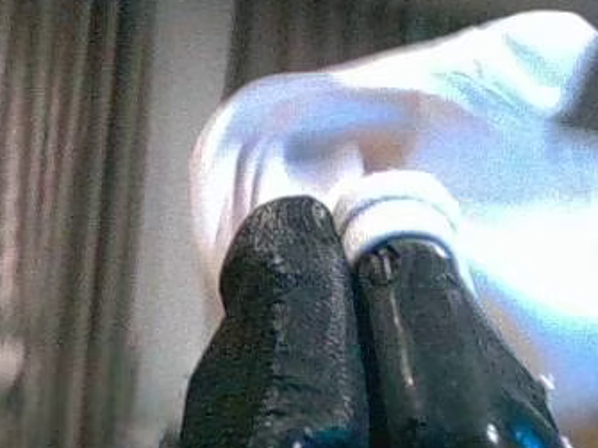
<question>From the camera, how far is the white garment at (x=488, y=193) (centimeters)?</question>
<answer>13.3 cm</answer>
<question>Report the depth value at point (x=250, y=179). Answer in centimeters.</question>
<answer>11.7 cm</answer>
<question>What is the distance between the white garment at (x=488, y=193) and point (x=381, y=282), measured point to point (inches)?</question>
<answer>2.4 in</answer>
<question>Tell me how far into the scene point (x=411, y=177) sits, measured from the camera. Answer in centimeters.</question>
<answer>10.1 cm</answer>
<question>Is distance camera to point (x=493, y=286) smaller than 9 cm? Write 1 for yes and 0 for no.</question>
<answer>0</answer>
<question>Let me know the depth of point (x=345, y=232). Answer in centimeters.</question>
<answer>8.9 cm</answer>
